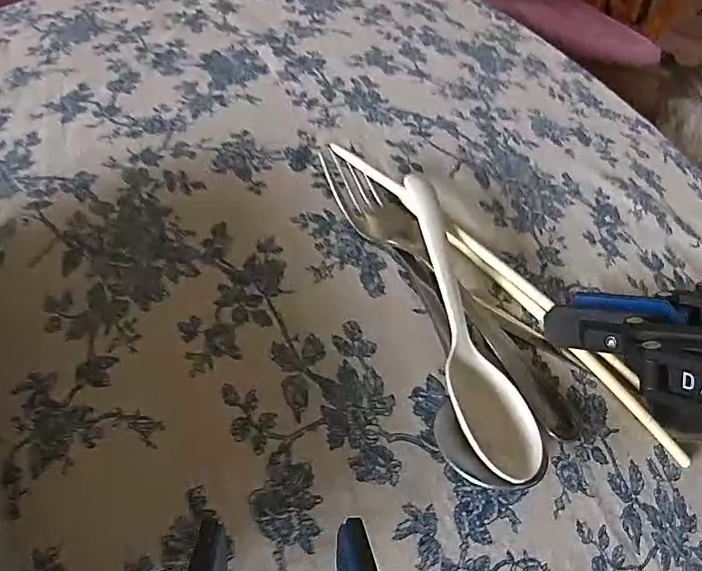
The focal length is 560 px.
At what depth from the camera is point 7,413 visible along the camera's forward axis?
17.8 cm

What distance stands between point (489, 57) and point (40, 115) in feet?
1.212

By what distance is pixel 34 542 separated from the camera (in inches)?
5.84

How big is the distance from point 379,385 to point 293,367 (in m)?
0.034

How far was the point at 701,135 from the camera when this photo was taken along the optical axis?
4.882 feet

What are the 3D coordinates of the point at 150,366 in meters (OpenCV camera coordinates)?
(-0.077, 0.030, 0.203)

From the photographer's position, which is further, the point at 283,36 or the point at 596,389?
the point at 283,36

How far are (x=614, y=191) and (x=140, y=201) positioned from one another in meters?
0.298

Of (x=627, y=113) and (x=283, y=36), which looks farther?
(x=627, y=113)

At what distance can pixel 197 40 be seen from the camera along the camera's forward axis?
40.7 cm

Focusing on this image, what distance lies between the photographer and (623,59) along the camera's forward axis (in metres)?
0.969

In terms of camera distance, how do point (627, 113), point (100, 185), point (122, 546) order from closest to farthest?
point (122, 546), point (100, 185), point (627, 113)

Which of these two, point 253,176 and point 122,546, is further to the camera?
point 253,176

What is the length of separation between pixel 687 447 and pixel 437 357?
132mm

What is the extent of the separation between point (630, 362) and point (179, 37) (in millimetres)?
398

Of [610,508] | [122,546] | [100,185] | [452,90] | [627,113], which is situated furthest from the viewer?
[627,113]

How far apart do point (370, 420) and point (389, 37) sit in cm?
37.2

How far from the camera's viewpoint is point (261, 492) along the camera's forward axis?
177 mm

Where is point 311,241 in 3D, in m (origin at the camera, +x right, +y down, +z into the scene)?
(-0.018, -0.021, 0.262)

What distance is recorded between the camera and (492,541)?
0.178 m

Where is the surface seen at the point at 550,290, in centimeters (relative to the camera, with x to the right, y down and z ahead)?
(10.0, -0.1, 26.9)

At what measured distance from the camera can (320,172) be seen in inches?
11.83

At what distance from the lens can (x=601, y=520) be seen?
0.190m
